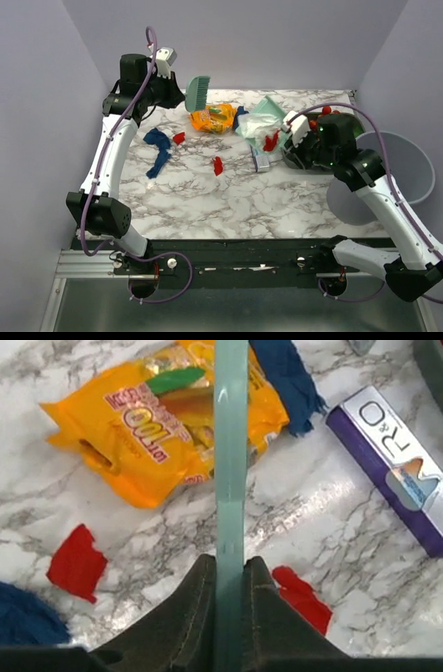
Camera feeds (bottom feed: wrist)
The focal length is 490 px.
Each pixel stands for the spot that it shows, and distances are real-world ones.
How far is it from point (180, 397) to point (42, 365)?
153mm

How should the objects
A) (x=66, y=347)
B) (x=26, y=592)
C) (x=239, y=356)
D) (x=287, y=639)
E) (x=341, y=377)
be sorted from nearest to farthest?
(x=287, y=639) → (x=239, y=356) → (x=26, y=592) → (x=66, y=347) → (x=341, y=377)

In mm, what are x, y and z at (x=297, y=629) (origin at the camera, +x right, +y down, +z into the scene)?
(14, 22, 87)

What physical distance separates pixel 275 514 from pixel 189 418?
0.132m

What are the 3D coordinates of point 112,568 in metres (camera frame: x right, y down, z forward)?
(-0.099, 0.058, 0.453)

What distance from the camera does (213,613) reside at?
9.6 cm

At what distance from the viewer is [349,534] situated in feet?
1.617

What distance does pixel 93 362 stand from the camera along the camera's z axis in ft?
1.624

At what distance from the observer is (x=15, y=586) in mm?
438

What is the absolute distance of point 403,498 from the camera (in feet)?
1.577

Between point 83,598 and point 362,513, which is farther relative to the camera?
point 362,513

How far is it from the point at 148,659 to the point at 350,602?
43.4 centimetres

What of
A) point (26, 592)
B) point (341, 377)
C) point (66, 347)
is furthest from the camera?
point (341, 377)

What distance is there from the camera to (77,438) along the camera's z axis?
409 mm

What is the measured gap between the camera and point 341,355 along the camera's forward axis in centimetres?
53.9

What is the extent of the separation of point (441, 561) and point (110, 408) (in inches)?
14.43

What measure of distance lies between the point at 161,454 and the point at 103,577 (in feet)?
0.421

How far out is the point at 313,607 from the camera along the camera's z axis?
1.517 ft

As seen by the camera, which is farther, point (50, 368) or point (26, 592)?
point (50, 368)

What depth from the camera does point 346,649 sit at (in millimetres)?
466

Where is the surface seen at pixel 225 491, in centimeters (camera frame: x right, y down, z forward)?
(0.1, -0.4, 13.6)

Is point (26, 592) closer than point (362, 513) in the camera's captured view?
Yes

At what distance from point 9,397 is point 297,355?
294mm
